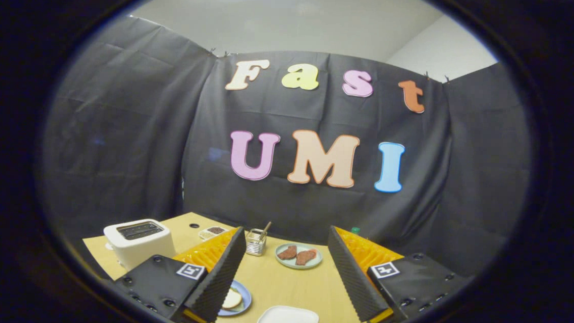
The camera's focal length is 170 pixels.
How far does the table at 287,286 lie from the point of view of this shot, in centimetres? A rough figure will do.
Somewhere near 39 cm.
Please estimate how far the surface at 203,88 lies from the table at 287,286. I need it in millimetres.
The distance is about 1404 mm.
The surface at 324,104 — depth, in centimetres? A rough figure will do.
Its depth is about 88 cm.
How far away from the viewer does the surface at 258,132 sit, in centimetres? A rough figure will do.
It's roughly 93 cm from the lens.
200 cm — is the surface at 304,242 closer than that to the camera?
yes
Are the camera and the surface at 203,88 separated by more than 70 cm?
yes
